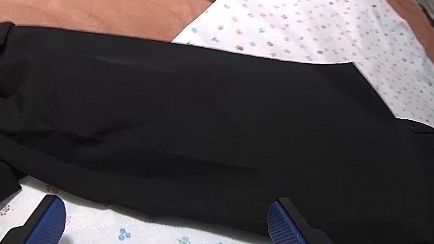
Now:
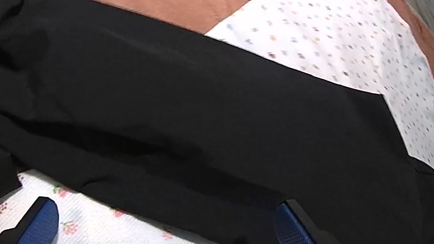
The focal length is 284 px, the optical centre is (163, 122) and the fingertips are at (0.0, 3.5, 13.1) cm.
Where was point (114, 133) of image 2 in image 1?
[93, 135]
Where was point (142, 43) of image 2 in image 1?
[112, 58]
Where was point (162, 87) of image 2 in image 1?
[132, 92]
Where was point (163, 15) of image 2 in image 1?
[131, 31]
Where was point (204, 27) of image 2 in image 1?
[170, 35]
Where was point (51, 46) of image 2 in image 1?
[34, 73]
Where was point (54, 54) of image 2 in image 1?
[37, 80]
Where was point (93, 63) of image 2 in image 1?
[70, 82]
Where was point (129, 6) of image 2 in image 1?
[100, 28]
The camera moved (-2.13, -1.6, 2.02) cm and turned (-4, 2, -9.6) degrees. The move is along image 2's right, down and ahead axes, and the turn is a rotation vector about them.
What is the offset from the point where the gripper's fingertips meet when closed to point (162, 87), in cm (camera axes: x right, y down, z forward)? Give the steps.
Same point in image 1: (132, 92)
Lens distortion: small
Corrected for the turn = (132, 92) rotated by (4, -2, 9.6) degrees = (129, 66)
Parallax in x = 129 - 162 = -33 px
Pixels from centre = 129 - 163 = -34 px
Depth = (focal length * move right - pixels from centre * move ahead) / parallax = (284 * (-2.13) - (-34) * 2.02) / (-33) = (-604.92 - (-68.68)) / (-33) = -536.24 / (-33) = 16.2 cm
Right of the camera = (x - centre x) * depth / focal length = (162 - 163) * 16.2 / 284 = -0.1 cm
Down from the camera = (y - centre y) * depth / focal length = (87 - 122) * 16.2 / 284 = -2.0 cm
From the fingertips = (right, down, depth) - fingertips = (-0.1, -2.0, 16.2) - (0.0, 3.5, 13.1) = (-0.1, -5.5, 3.1) cm
If I closed now, would that point be between the fingertips? no
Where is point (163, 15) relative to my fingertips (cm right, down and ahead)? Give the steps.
Same point in image 1: (131, 31)
Lens distortion: small
Corrected for the turn = (131, 31) rotated by (4, -2, 9.6) degrees = (138, 3)
Parallax in x = 138 - 163 = -25 px
Pixels from centre = 138 - 163 = -25 px
Depth = (focal length * move right - pixels from centre * move ahead) / parallax = (284 * (-2.13) - (-25) * 2.02) / (-25) = (-604.92 - (-50.5)) / (-25) = -554.42 / (-25) = 22.2 cm
Right of the camera: about 0.0 cm
Down from the camera: about -8.8 cm
From the fingertips = (right, down, depth) - fingertips = (0.0, -8.8, 22.2) - (0.0, 3.5, 13.1) = (0.0, -12.3, 9.1) cm
If I closed now, would that point be between the fingertips? no
